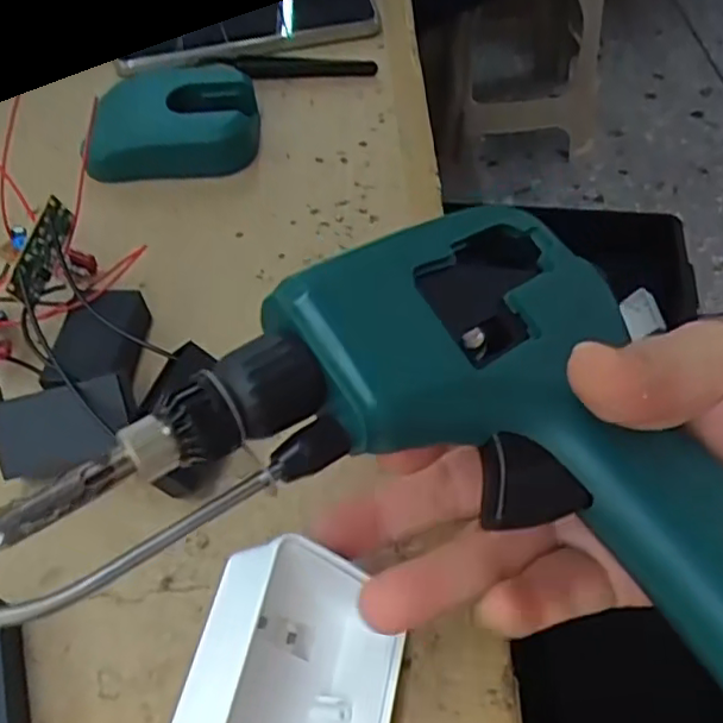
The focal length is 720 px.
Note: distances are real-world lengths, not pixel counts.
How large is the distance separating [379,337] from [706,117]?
1.82 m

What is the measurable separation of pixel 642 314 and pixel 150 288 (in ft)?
3.78

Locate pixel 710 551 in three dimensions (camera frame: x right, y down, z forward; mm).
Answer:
(86, 47, 177)

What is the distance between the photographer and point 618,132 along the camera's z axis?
67.95 inches

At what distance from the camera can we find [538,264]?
20.1 centimetres

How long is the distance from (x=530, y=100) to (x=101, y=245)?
144.3 cm

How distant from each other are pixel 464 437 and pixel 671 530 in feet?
0.18

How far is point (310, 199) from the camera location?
358 millimetres

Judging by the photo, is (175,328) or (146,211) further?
(146,211)

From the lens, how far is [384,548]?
8.47 inches

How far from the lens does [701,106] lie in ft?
5.65

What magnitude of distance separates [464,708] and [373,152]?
0.27 meters

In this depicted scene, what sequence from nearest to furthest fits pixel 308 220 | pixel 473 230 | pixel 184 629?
pixel 473 230, pixel 184 629, pixel 308 220

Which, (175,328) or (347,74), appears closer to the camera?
(175,328)

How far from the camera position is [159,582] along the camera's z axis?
0.24 metres

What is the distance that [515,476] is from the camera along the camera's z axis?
17.8 cm

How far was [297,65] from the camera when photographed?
433 mm

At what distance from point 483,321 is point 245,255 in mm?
177

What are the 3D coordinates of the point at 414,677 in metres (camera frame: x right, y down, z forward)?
(0.016, 0.096, 0.219)

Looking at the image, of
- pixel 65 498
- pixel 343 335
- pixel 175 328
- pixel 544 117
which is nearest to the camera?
pixel 65 498

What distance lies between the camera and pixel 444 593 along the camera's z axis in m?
0.19

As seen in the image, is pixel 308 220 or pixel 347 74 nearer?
pixel 308 220

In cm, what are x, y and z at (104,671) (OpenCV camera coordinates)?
(-8.2, 9.8, 22.9)
